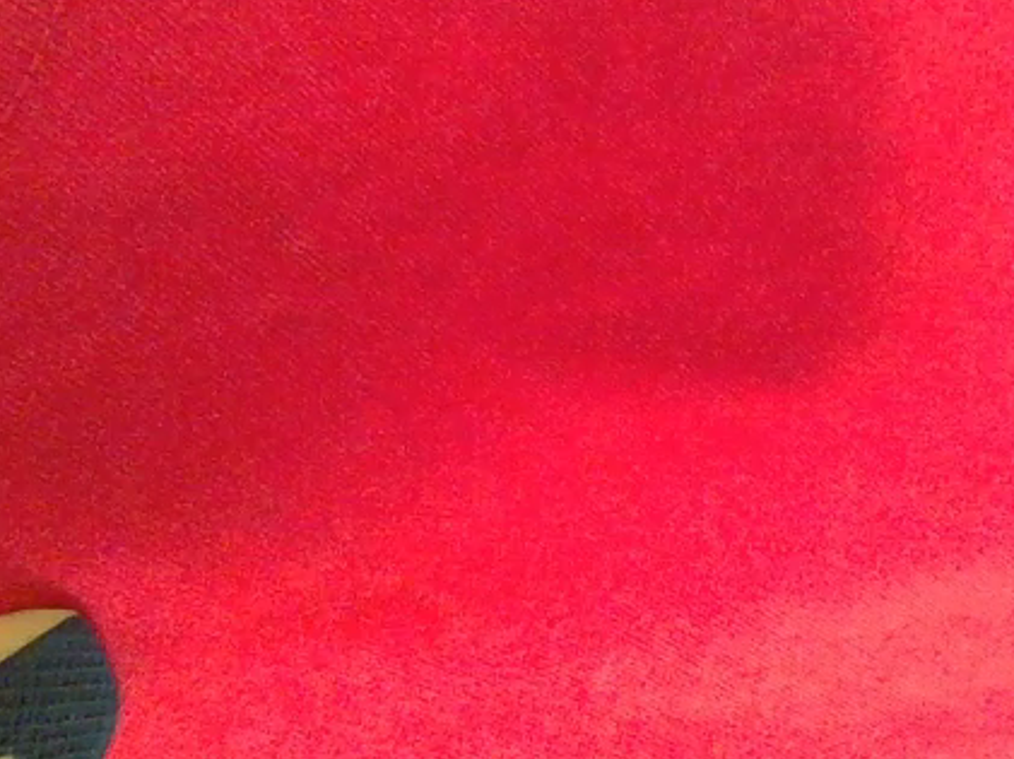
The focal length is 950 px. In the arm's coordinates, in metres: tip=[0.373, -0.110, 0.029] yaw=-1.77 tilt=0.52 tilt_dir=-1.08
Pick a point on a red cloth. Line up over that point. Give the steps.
Red cloth: pixel (586, 256)
Where the gripper would land: (510, 609)
Offset right in the picture ≈ 0.007 m
Offset up in the picture ≈ 0.040 m
Picture right, in the arm's axes = (cos(yaw), sin(yaw)) = (cos(-1.77), sin(-1.77)) = (-0.198, -0.980)
Picture up, in the arm's axes = (-sin(yaw), cos(yaw)) = (0.980, -0.198)
Move = offset right · picture right + offset up · picture up = 0.007 · (-0.198, -0.980) + 0.040 · (0.980, -0.198) = (0.038, -0.015) m
New position = tip + move = (0.373, -0.110) + (0.038, -0.015) = (0.411, -0.125) m
Length of the move = √(0.038² + (-0.015)²) = 0.041 m
Already lined up (within 0.02 m)? 0.041 ≥ 0.02, so no
